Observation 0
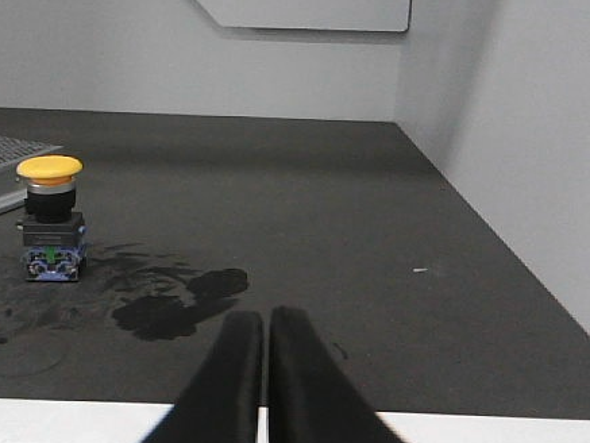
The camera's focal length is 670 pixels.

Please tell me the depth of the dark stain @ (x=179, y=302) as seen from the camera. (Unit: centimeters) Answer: Roughly 41.0 cm
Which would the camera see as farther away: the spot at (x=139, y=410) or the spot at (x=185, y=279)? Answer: The spot at (x=185, y=279)
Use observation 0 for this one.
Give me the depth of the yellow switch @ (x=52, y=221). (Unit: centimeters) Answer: Roughly 41.7 cm
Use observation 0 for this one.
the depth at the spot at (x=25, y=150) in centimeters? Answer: Roughly 58.3 cm
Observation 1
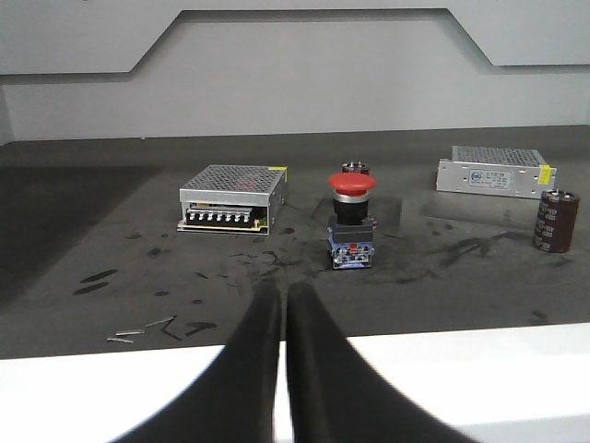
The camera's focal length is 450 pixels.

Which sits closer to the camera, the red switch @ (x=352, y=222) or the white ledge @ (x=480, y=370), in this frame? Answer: The white ledge
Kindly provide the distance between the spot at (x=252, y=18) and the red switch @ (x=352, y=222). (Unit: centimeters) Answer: Roughly 63.5 cm
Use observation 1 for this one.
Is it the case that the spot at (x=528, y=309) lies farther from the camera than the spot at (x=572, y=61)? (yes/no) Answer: No
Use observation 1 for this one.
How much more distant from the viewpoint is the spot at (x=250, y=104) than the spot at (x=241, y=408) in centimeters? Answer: Roughly 88.4 cm
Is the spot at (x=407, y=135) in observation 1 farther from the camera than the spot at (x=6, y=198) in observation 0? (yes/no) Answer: Yes
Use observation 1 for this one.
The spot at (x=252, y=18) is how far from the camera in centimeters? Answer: Roughly 88.2 cm
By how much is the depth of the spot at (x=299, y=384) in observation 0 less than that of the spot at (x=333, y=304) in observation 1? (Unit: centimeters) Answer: 24.7 cm
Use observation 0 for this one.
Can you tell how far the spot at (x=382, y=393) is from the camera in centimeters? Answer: Roughly 33.2 cm
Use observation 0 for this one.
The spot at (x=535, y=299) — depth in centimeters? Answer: Roughly 44.0 cm
